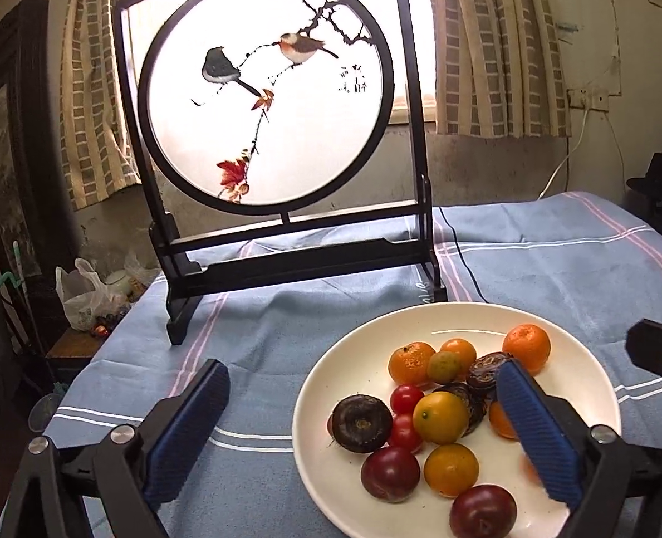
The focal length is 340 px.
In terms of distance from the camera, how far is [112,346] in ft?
1.310

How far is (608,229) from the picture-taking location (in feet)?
1.489

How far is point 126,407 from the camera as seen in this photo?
11.94 inches

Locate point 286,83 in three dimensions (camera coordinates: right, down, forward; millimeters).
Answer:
(-54, -207, 342)

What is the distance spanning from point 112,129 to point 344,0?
960mm

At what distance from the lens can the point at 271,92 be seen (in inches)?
13.58

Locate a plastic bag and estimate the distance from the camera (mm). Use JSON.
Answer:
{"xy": [86, 293], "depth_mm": 963}

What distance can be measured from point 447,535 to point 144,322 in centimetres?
46.0

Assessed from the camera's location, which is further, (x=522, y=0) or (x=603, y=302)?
(x=522, y=0)

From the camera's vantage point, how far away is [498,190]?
104.9cm

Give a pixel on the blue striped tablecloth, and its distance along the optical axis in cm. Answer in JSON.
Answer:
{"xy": [562, 260], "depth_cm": 41.7}

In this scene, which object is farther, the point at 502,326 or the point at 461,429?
the point at 502,326

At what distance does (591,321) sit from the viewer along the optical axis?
0.992 feet

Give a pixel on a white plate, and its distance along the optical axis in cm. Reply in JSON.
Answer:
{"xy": [345, 493], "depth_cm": 19.7}

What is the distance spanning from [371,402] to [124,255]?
137.2 centimetres

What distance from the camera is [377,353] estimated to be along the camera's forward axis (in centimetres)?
31.6

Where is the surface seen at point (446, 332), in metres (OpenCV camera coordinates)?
(0.114, 0.064, 0.323)

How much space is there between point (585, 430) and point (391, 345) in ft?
0.857

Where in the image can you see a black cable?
[464, 261]

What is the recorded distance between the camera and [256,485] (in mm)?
224

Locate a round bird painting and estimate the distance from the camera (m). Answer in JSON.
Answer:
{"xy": [267, 92], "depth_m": 0.344}

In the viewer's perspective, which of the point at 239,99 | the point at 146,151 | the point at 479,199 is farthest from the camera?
the point at 479,199
